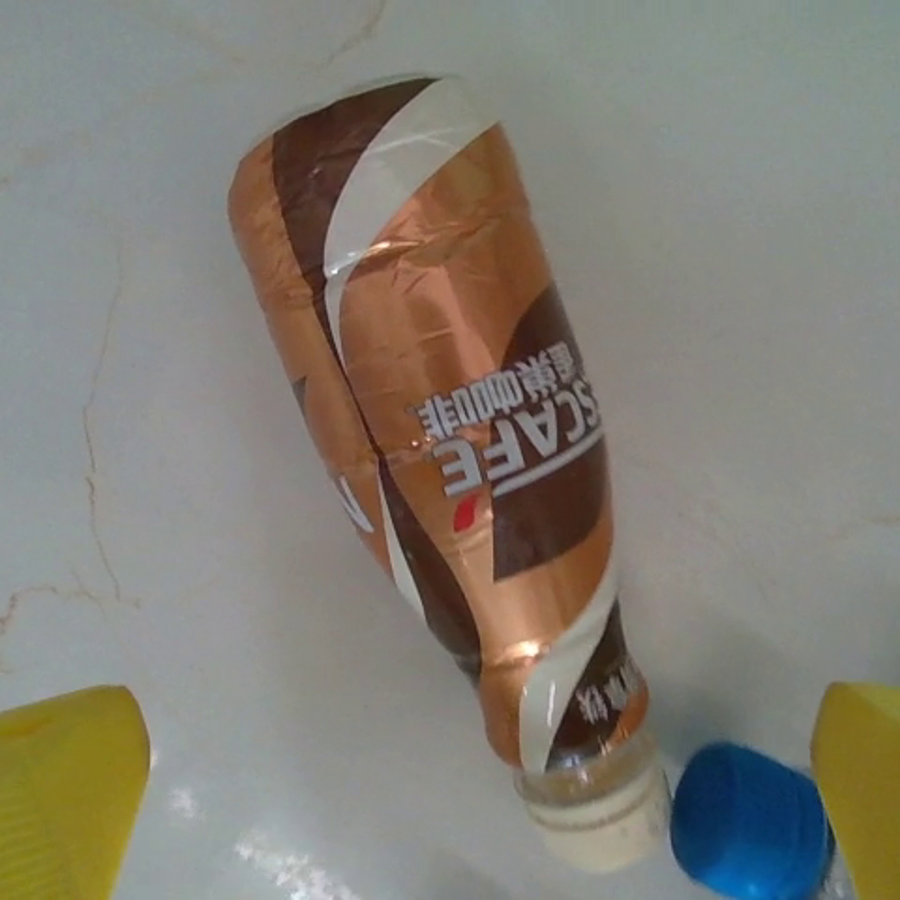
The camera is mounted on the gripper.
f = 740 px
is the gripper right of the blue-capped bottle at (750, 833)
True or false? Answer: False.
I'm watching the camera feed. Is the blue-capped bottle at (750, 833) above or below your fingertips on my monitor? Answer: Below.
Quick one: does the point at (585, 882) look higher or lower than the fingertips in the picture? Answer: Lower.
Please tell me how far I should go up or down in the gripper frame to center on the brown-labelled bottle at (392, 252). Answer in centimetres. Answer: 4.8 up
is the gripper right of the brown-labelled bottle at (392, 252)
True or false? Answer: True.
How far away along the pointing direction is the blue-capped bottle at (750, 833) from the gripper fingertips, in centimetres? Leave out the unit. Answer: 2.9
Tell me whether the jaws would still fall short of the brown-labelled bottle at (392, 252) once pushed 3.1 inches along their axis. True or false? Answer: False.
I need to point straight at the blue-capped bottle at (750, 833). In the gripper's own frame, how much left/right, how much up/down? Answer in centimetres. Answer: 5.5 right, then 6.0 down
